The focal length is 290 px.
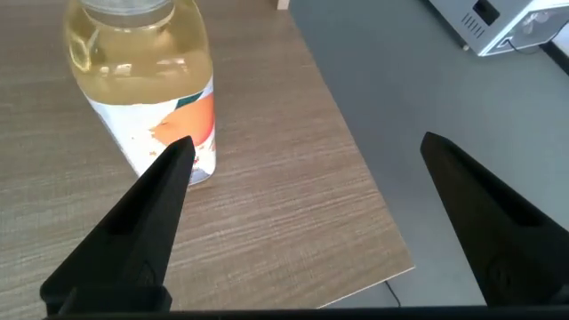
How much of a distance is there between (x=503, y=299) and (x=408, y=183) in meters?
1.265

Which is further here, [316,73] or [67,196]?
[316,73]

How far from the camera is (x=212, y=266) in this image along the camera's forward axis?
0.218 m

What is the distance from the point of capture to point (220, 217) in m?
0.237

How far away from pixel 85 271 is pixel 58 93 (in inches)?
10.59

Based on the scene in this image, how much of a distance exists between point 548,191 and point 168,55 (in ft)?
6.034

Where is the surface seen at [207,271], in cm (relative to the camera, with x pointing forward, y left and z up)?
(21.6, 5.7, -8.4)

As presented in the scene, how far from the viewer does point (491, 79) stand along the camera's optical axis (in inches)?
68.47

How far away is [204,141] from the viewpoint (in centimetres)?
19.4

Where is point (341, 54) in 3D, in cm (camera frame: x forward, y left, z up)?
(157.4, -31.8, 56.9)

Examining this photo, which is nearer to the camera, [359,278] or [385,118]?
[359,278]

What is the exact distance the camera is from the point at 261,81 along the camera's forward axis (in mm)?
317

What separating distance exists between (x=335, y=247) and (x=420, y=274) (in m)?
0.991

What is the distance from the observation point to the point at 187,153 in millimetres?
110

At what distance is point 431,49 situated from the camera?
1773 mm

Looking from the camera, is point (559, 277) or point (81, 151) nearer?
point (559, 277)

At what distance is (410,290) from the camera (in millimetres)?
1019

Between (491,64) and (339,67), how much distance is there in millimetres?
1070

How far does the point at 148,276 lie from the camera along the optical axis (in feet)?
0.254

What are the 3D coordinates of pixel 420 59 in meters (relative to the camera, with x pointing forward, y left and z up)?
(1.700, -0.807, 0.591)

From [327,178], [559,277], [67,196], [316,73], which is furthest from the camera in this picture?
[316,73]

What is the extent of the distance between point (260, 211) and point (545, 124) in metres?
2.068

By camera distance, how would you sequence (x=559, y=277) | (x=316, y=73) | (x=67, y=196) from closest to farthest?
(x=559, y=277), (x=67, y=196), (x=316, y=73)
